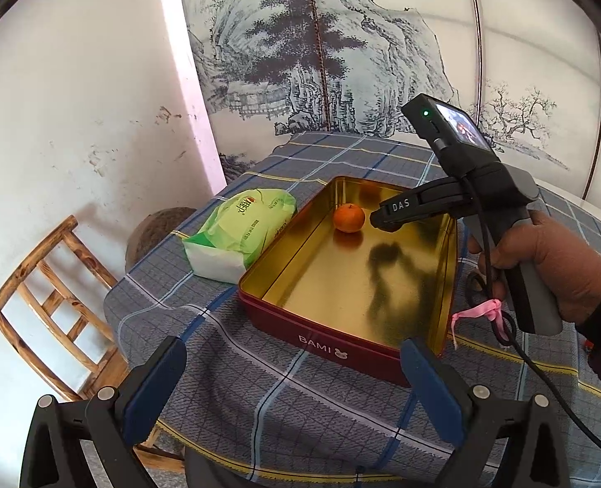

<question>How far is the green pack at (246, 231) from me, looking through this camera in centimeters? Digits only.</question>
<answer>26.5</answer>
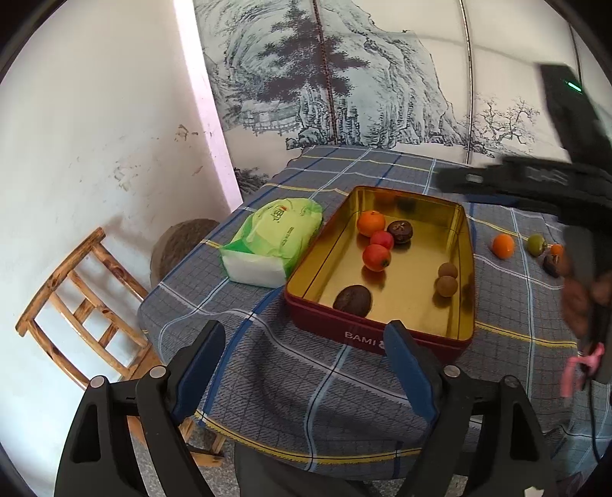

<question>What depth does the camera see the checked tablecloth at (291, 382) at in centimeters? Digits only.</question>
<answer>19.0</answer>
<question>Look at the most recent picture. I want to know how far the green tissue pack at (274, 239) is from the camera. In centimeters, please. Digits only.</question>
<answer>26.0</answer>
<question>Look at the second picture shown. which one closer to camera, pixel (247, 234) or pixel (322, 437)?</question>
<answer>pixel (322, 437)</answer>
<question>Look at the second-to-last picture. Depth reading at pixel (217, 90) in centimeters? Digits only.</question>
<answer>81.5</answer>
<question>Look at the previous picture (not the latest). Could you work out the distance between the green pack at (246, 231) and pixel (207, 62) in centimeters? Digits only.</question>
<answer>88.2</answer>
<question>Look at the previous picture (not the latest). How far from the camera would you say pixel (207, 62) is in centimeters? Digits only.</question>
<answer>74.1</answer>
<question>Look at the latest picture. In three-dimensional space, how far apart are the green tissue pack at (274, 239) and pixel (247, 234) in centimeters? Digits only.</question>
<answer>3.4</answer>
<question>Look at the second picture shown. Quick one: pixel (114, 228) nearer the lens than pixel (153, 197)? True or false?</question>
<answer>True</answer>
